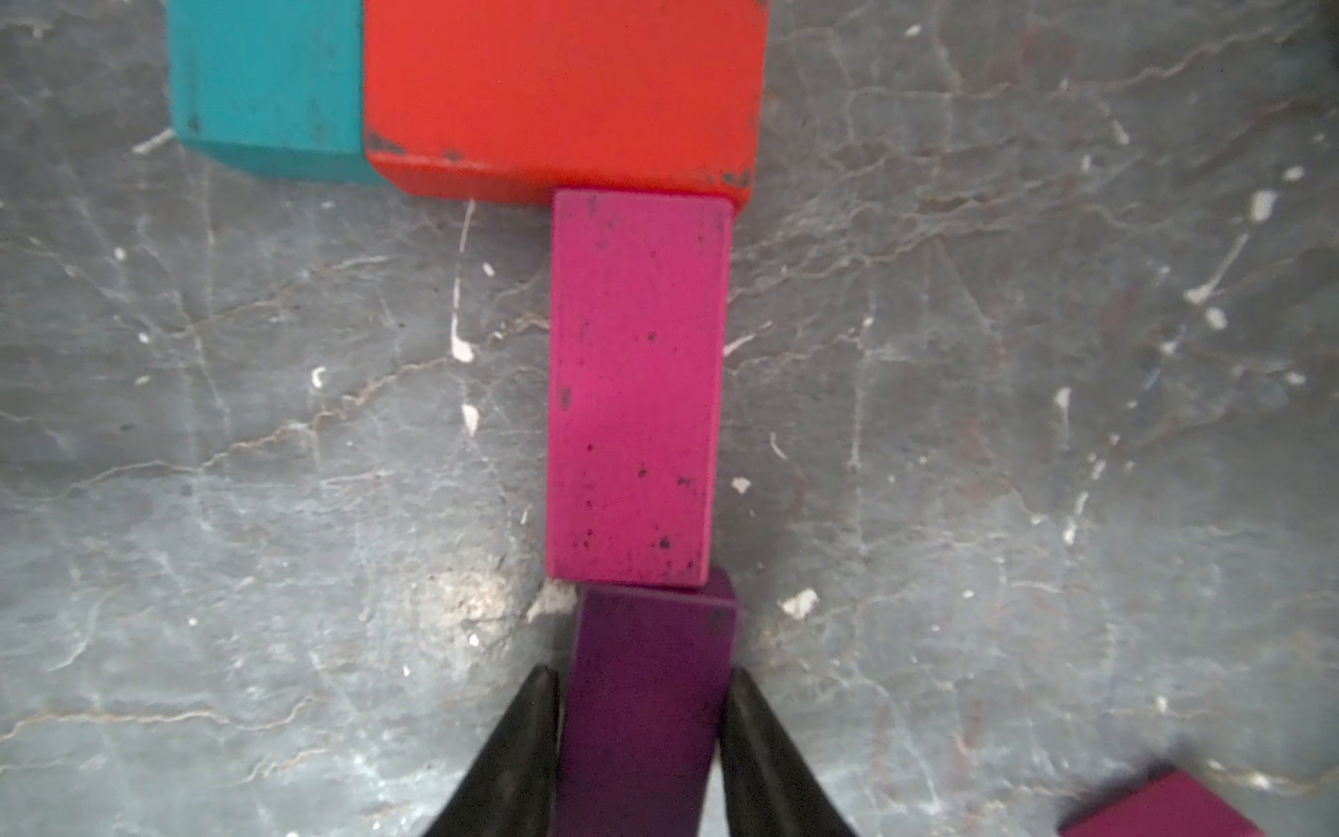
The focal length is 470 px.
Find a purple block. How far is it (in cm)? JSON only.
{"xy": [646, 710], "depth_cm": 8.2}
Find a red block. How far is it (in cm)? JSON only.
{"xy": [565, 95], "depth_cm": 6.9}
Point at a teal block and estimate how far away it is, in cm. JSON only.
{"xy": [267, 79], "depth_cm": 6.9}
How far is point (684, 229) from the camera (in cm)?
7.3
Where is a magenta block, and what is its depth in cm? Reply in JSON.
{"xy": [637, 384], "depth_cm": 7.6}
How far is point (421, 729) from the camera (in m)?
0.101
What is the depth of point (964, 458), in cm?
9.4
